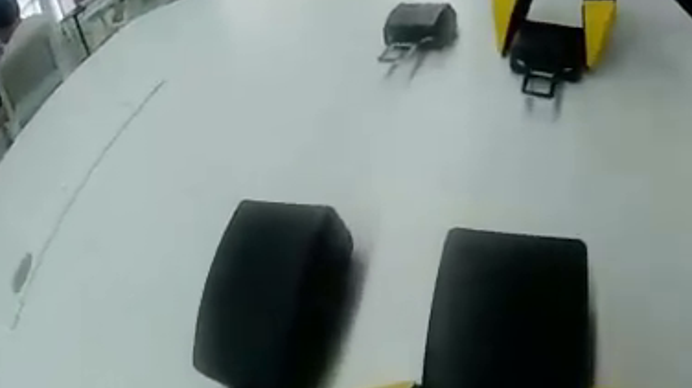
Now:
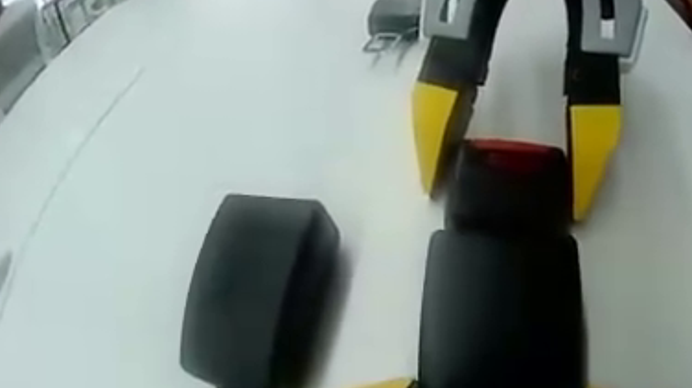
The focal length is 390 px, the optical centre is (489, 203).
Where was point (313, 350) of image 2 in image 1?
[325, 350]
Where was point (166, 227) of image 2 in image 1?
[184, 231]
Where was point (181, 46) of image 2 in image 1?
[200, 58]
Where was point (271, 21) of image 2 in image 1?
[288, 33]
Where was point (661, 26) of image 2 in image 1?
[674, 31]
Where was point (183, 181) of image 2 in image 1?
[201, 187]
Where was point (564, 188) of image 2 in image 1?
moved
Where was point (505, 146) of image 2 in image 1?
moved
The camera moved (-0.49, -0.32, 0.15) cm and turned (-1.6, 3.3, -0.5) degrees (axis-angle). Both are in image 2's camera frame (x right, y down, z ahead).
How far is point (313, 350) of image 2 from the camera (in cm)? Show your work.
Match in image 1: (325, 350)
Lens distortion: too large to triangulate
Estimated depth ≈ 12.6 cm
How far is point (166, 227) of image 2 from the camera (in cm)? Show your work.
Match in image 1: (184, 231)
Lens distortion: too large to triangulate
Estimated depth ≈ 14.9 cm
